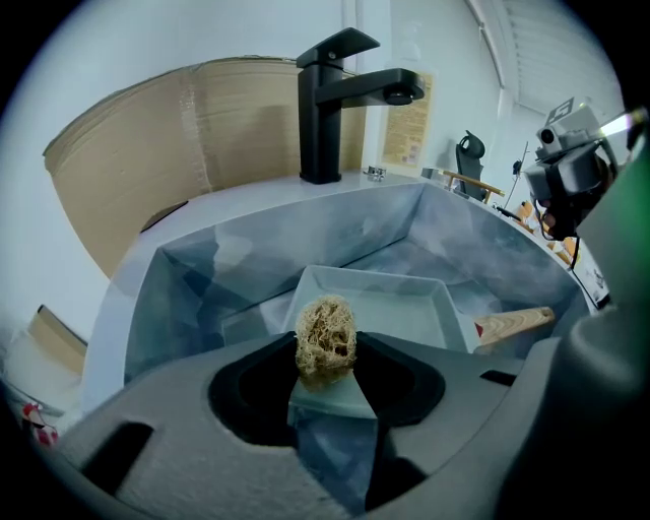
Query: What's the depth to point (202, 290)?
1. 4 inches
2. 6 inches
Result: 2
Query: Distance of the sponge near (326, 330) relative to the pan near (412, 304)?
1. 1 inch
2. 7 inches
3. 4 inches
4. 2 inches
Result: 2
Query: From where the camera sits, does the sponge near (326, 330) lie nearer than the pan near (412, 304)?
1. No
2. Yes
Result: 2
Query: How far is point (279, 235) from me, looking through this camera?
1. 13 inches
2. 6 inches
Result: 2
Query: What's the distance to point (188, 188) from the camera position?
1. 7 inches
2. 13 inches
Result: 1
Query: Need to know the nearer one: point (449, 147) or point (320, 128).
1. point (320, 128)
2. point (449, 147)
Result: 1
